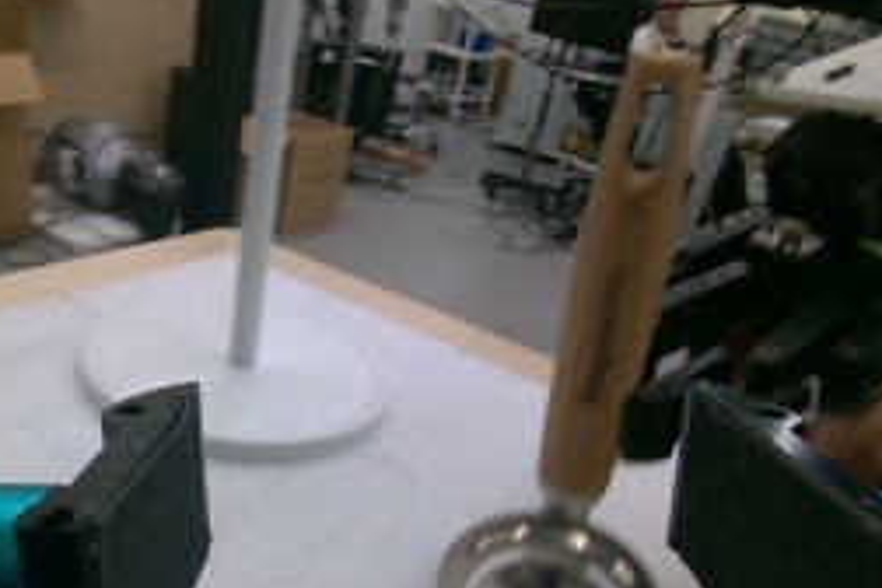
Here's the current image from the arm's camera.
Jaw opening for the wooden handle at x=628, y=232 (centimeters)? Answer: 2.3 cm
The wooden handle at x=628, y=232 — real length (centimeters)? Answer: 11.7 cm
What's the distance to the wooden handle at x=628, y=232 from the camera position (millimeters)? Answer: 187 mm
